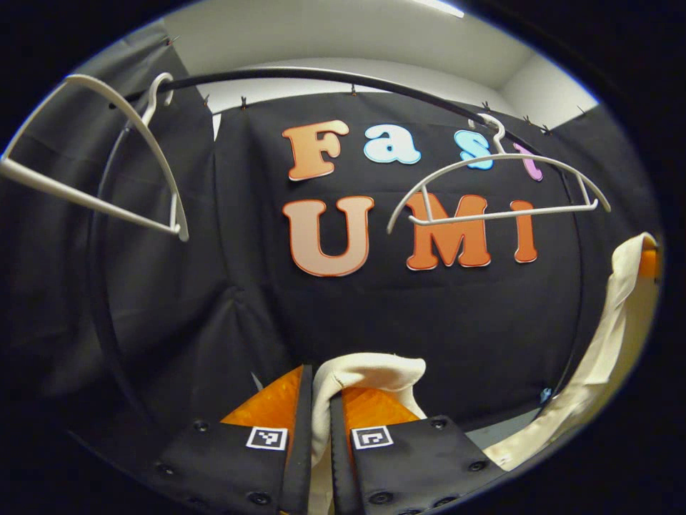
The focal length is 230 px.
Relative to the camera, the spot at [431, 393] sits at a depth of 767 mm.
Relative to the camera, the spot at [265, 358] sits at a depth of 769 mm.
Relative to the camera, the spot at [150, 312] sits at a depth of 388 mm.
